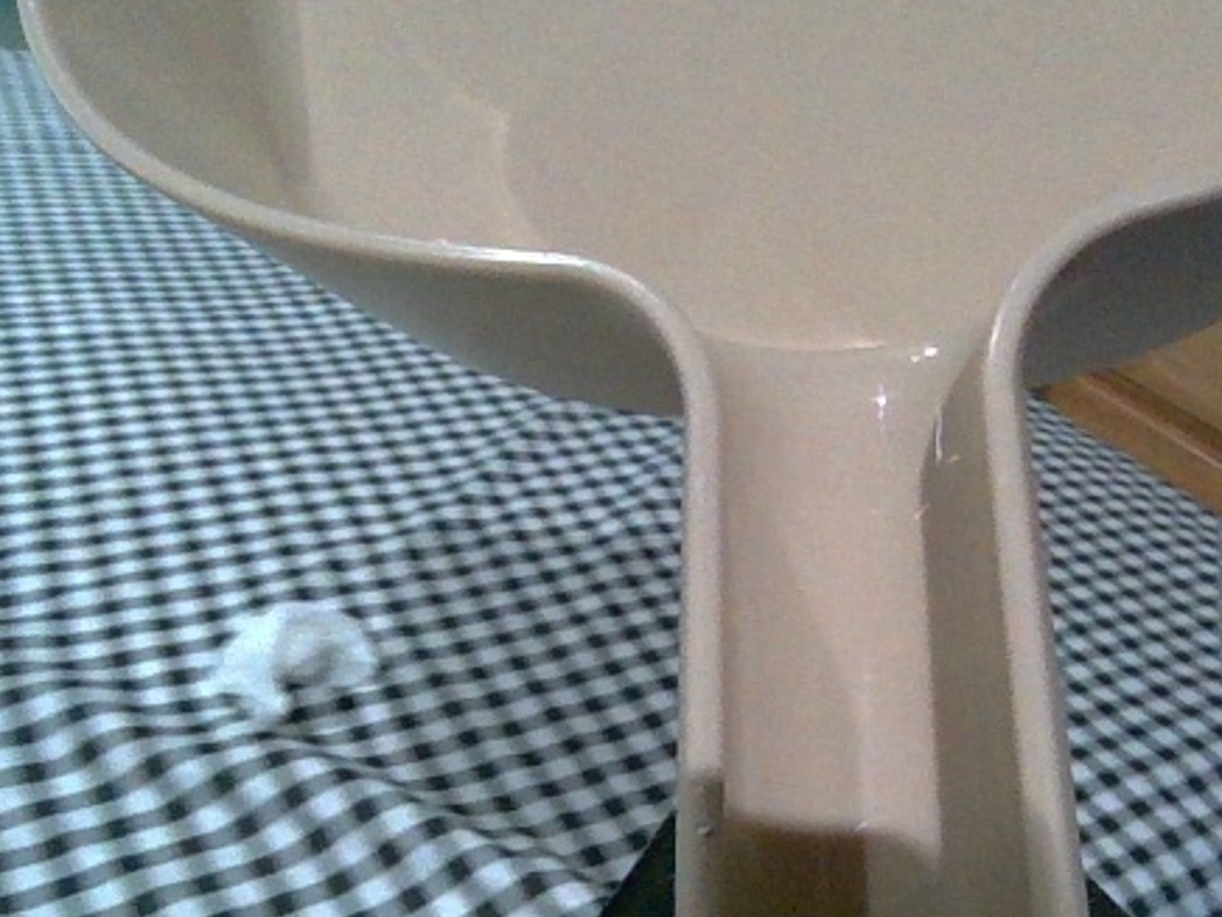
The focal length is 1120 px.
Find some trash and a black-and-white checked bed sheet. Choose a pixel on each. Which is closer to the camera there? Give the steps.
Trash: at (292, 651), depth ≈ 48.6 cm
Black-and-white checked bed sheet: at (107, 430), depth ≈ 62.2 cm
Comparison: 48.6 < 62.2
Closer: trash
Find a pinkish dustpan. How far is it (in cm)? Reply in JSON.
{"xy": [867, 178], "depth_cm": 17.6}
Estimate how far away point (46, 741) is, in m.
0.420
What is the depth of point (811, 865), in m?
0.089
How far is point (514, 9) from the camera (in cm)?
19.4
